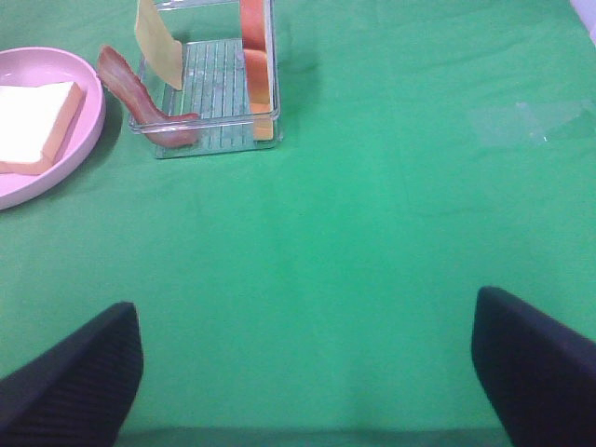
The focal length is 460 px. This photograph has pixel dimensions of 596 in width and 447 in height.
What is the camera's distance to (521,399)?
3.89 inches

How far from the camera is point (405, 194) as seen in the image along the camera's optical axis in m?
0.396

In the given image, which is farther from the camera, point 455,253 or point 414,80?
point 414,80

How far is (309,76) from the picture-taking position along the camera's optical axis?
19.14 inches

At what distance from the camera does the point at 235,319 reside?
0.345 metres

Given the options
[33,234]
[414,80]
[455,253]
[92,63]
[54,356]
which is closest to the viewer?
[54,356]

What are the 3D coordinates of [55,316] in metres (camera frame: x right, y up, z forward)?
(-0.184, -0.084, 0.358)

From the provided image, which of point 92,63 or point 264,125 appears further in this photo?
point 92,63

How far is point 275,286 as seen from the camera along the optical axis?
1.173ft

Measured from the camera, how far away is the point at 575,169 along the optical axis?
0.397 metres

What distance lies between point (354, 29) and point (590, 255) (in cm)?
33.0

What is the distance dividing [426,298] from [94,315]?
24.9 centimetres

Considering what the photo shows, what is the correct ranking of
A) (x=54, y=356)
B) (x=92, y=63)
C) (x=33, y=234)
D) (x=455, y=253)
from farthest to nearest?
(x=92, y=63), (x=33, y=234), (x=455, y=253), (x=54, y=356)

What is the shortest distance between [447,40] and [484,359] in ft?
1.501

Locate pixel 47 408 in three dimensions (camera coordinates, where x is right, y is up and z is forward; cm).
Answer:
(-4.2, -3.4, 7.9)

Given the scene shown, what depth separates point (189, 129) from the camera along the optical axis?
417mm

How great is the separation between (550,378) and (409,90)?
409 millimetres

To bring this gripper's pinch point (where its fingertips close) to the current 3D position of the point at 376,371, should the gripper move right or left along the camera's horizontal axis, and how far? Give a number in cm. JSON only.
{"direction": "right", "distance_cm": 4.9}

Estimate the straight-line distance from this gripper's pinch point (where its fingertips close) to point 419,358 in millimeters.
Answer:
228

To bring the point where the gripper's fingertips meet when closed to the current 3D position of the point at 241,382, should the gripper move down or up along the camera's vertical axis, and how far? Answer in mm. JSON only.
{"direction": "down", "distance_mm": 82}

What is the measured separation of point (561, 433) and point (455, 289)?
27.0 cm

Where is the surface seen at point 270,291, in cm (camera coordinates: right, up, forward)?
(-2.1, -6.5, 35.6)

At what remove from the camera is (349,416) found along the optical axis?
30.3 cm

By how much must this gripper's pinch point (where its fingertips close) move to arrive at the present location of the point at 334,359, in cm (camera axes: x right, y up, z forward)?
(2.1, -6.8, 20.8)

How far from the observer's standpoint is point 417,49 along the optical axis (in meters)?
0.497

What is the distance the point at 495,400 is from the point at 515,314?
0.025 meters

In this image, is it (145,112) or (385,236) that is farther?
(145,112)
